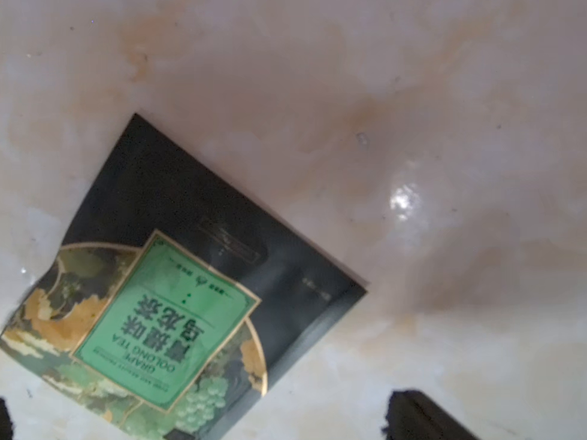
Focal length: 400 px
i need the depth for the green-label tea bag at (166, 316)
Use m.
0.124 meters.
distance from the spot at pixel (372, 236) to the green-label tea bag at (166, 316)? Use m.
0.066 meters.
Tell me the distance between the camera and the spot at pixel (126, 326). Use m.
0.124 meters.
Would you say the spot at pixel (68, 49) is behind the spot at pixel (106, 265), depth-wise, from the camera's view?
No.
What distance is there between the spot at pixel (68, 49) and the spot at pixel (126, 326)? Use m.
0.081 meters.
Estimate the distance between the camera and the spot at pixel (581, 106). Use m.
0.116 meters.
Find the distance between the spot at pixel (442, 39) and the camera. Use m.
0.106 meters.
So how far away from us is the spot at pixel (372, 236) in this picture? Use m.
0.122 meters.
